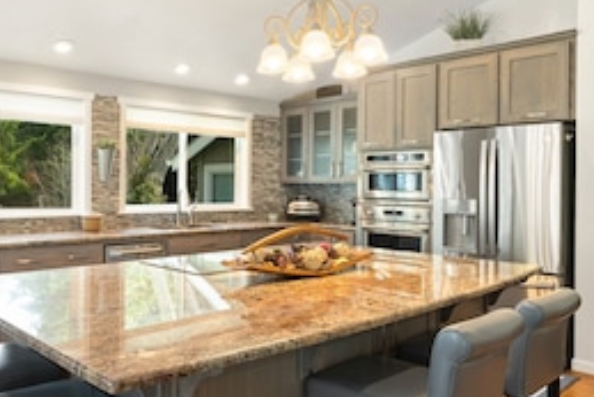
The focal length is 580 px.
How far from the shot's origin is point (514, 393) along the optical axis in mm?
2232

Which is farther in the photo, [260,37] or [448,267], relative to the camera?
[260,37]

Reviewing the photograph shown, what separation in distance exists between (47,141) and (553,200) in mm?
3867

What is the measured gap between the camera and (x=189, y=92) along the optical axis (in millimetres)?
5711

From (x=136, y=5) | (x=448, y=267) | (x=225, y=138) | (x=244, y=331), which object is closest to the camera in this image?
(x=244, y=331)

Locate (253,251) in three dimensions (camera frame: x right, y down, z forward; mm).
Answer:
(-237, 256, 2792)

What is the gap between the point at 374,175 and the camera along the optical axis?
5.36 m

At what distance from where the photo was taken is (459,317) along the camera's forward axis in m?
3.07

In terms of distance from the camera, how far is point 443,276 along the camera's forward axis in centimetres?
278

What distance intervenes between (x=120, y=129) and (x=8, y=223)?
135cm

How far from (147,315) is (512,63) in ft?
12.5

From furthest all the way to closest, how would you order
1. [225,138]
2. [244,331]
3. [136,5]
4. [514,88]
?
[225,138] → [514,88] → [136,5] → [244,331]

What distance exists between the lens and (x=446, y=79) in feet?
16.3

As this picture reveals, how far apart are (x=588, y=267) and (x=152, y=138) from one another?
373cm

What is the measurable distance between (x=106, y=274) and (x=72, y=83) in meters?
2.78

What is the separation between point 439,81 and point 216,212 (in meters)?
2.49

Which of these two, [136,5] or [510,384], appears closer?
[510,384]

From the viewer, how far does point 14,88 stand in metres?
4.24

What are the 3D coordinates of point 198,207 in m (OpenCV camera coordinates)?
(-1.07, 0.10, 5.92)

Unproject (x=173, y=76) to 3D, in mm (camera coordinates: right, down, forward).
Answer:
(-1210, -1148, 5348)

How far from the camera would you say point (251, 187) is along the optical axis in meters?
6.48

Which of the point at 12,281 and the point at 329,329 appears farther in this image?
the point at 12,281

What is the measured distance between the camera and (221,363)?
1377 millimetres
